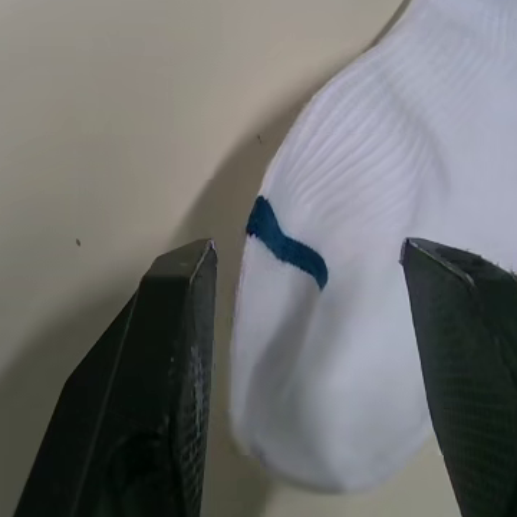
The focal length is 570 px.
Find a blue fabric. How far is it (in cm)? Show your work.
Position in the image: (264, 227)
Opposite edges: (251, 210), (323, 286)
Span in pixels = sqrt((323 - 251)**2 + (286 - 210)**2) = 105 px
True span ~ 2.2 cm
Distance from the camera = focal length * true span / span in pixels = 570 * 2.2 / 105 = 11.9 cm
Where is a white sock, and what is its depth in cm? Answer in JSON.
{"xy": [463, 129], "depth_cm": 17.7}
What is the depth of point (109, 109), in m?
0.133
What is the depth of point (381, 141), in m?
0.148
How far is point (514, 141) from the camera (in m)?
0.188
